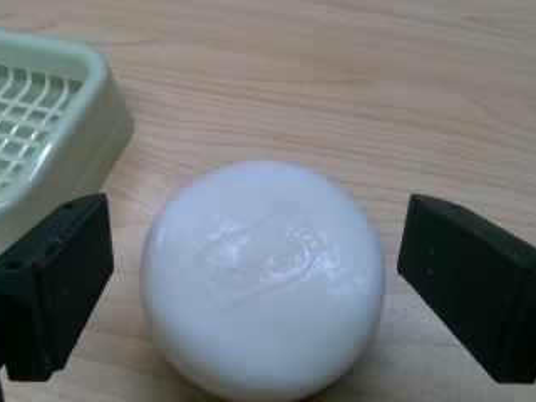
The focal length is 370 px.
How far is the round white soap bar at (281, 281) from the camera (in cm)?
9.3
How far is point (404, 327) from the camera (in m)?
0.117
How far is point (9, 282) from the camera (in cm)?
6.1
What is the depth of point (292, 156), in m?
0.153
